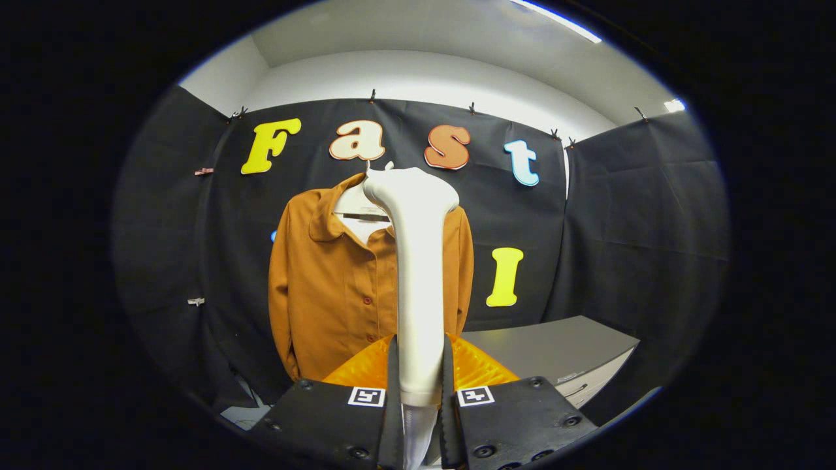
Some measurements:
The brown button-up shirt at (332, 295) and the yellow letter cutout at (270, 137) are 91.7 cm apart.
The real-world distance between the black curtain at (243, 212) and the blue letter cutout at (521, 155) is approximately 133.4 cm.
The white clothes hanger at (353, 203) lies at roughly 41.5 cm from the camera.
